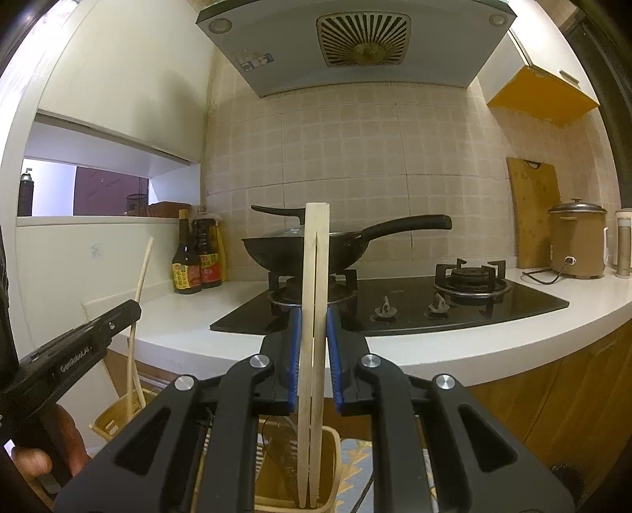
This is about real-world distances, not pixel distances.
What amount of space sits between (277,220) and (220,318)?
50.1 centimetres

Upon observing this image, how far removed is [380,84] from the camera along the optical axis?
0.769 m

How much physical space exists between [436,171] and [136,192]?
1422 mm

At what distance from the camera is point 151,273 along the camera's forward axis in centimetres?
63.6

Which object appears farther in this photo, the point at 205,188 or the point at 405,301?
the point at 205,188

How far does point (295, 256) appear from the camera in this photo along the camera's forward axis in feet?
1.596

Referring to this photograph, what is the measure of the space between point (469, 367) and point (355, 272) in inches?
14.88

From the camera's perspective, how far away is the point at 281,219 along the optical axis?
0.890 meters

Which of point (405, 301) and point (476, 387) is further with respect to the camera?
point (405, 301)

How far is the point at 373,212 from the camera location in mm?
832

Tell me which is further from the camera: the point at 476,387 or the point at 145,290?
the point at 145,290

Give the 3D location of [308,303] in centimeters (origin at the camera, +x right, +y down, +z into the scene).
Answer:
(-0.3, 2.5, 12.9)

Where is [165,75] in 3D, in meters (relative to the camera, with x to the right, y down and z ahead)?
(-0.556, -0.674, 0.581)

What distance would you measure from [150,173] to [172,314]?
773 mm

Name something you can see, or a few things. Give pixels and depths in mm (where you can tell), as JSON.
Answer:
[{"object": "rice cooker", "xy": [576, 236]}, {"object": "cutting board", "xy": [533, 213]}, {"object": "black wok", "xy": [300, 252]}, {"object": "yellow basket", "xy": [106, 422]}, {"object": "black gas hob", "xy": [415, 308], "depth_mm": 440}, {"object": "yellow holder", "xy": [334, 465]}]

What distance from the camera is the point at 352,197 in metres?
0.840

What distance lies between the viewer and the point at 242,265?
932 mm

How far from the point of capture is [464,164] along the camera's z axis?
29.47 inches
